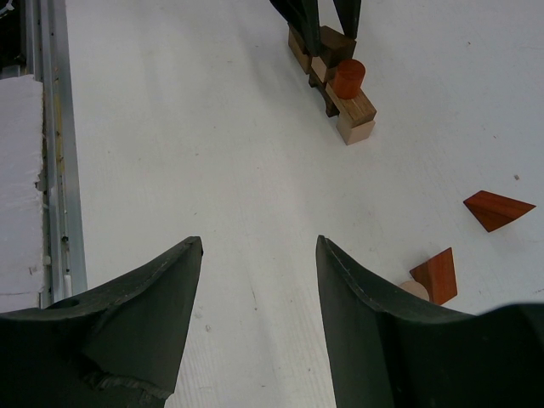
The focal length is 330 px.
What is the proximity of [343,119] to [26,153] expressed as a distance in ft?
1.195

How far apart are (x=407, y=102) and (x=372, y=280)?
384 mm

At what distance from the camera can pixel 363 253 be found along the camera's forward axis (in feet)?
1.124

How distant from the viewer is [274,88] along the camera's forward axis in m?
0.422

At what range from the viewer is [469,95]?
423mm

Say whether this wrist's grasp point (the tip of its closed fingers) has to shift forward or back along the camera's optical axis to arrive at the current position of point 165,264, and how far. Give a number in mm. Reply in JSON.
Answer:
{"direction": "back", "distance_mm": 43}

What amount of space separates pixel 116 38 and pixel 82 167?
0.657 ft

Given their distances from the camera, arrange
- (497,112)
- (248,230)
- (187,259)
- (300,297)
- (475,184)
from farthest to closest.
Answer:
1. (497,112)
2. (475,184)
3. (248,230)
4. (300,297)
5. (187,259)

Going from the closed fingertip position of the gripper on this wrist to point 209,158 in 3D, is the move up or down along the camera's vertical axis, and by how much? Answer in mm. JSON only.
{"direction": "up", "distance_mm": 74}

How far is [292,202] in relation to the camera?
0.363m

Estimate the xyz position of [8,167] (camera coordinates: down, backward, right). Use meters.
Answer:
(-0.047, -0.371, -0.297)

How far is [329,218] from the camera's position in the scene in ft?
1.169

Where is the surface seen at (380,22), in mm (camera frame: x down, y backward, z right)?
(-266, -470, 154)

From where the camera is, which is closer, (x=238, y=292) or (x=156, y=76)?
(x=238, y=292)

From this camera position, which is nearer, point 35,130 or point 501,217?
point 501,217

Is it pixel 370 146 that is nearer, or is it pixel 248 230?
pixel 248 230

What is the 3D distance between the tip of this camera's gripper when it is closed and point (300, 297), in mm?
192

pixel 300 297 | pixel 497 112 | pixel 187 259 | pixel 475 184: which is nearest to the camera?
pixel 187 259

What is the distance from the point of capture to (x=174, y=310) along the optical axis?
0.364 ft

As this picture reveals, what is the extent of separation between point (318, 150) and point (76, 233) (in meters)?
0.281

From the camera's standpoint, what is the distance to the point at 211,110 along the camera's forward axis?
407 mm

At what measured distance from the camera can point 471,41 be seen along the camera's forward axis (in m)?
0.459

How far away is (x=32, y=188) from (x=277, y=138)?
0.278m

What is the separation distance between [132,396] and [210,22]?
1.626 ft

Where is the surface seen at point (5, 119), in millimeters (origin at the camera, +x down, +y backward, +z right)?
(-108, -396, -321)

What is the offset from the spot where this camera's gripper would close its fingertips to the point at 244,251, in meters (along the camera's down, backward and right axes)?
(0.027, -0.192, -0.022)

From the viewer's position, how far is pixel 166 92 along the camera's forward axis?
16.44 inches
